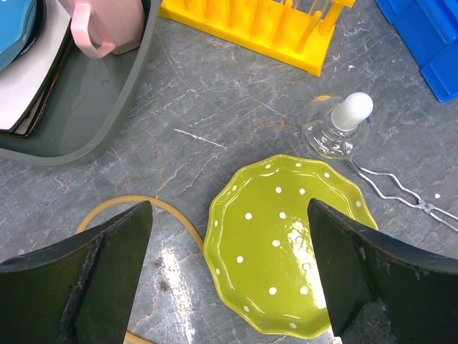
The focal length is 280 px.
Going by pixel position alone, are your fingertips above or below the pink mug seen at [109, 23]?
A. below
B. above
A
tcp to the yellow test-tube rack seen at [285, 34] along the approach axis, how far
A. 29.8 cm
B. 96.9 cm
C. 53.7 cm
A
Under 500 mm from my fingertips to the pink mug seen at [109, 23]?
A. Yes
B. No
A
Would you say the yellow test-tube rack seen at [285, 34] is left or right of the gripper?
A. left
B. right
B
